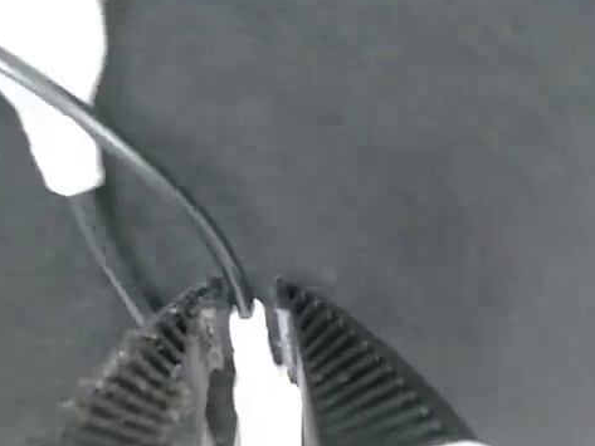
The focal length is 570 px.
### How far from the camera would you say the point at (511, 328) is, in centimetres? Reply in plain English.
From the lens, the point at (511, 328) is about 16.7 centimetres away.

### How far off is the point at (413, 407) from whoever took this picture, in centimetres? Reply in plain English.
The camera sees the point at (413, 407) at a depth of 9.2 centimetres.

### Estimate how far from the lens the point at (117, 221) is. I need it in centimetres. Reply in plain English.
The estimated depth of the point at (117, 221) from the camera is 12.5 centimetres.

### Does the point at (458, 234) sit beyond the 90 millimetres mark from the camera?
yes

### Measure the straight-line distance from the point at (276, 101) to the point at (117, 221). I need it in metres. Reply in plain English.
The direct distance between the point at (276, 101) and the point at (117, 221) works out to 0.044 metres.

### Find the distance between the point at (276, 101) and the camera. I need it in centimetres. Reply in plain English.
Seen from the camera, the point at (276, 101) lies at a depth of 12.0 centimetres.

